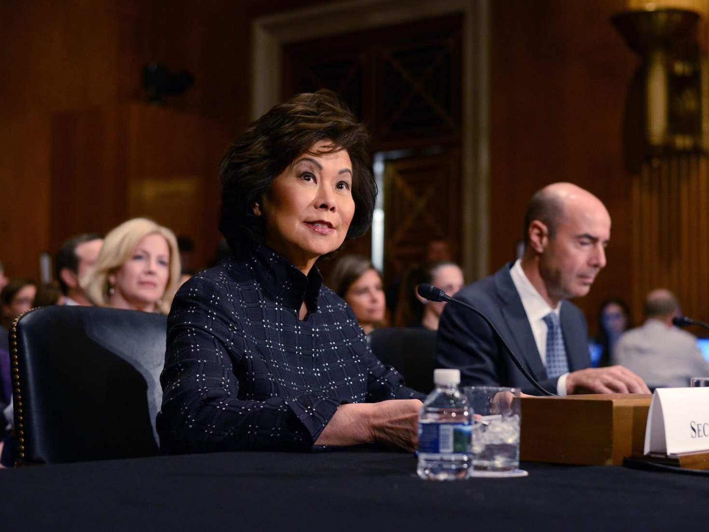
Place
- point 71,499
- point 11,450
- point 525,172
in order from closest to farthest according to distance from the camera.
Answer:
point 71,499
point 11,450
point 525,172

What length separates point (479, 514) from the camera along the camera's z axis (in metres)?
0.93

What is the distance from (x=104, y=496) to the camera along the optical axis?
39.5 inches

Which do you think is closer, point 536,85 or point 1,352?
point 1,352

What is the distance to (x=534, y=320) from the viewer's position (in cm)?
289

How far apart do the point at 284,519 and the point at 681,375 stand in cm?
446

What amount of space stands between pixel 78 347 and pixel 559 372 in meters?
1.48

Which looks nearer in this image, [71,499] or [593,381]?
[71,499]

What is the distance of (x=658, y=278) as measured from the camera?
22.3 ft

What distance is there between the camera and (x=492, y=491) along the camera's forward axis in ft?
3.55

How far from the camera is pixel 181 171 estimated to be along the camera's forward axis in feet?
28.4

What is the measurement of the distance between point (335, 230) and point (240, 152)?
0.81 ft

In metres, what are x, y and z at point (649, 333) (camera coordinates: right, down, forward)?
(1.60, 0.36, 5.37)

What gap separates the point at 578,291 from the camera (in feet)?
9.66

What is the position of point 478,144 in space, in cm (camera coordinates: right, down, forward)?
(95, -93, 762)

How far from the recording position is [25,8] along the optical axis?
8728 millimetres

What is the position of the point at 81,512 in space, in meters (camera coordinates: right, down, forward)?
(-0.25, 0.23, 0.91)

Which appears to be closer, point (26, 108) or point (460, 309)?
point (460, 309)

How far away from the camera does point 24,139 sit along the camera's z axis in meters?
8.75

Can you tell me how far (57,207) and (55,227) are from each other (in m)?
0.17

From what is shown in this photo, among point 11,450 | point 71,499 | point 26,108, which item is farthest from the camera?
point 26,108

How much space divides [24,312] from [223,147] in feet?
23.3

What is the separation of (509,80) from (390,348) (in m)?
4.94
